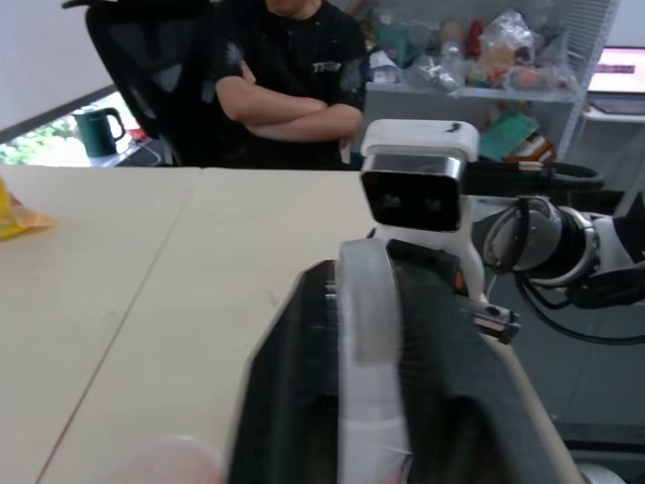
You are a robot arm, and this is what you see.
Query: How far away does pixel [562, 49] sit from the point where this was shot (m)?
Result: 1.352 metres or so.
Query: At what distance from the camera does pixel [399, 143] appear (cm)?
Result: Looks like 16.3 centimetres.
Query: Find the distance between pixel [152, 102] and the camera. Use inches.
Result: It's about 41.2 inches away.
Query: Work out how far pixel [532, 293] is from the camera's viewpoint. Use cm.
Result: Close to 32.8 centimetres.
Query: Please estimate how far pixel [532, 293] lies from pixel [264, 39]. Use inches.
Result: About 34.5 inches apart.
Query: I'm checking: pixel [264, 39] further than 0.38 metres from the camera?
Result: Yep
